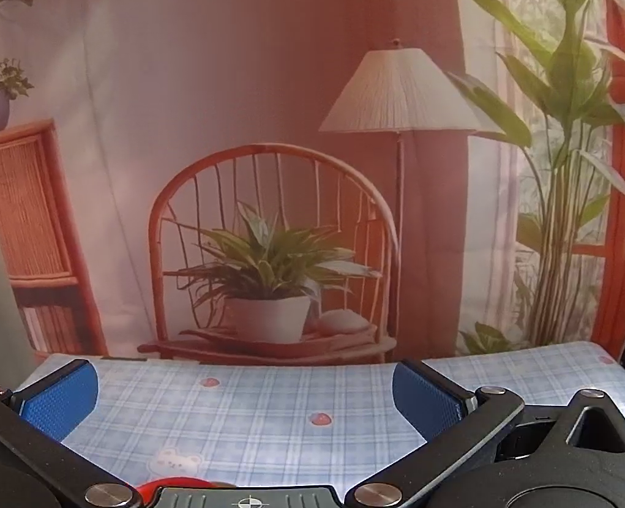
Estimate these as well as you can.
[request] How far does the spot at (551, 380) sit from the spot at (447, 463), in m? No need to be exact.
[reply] Approx. 0.62 metres
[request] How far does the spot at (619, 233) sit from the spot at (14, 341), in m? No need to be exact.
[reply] Approx. 1.67 metres
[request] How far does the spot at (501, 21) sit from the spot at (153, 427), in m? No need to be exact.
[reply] Approx. 0.76 metres
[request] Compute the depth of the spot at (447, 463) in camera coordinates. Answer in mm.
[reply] Approx. 68 millimetres
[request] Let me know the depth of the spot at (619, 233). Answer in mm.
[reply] Approx. 693 millimetres
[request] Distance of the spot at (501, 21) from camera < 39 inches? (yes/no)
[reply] Yes
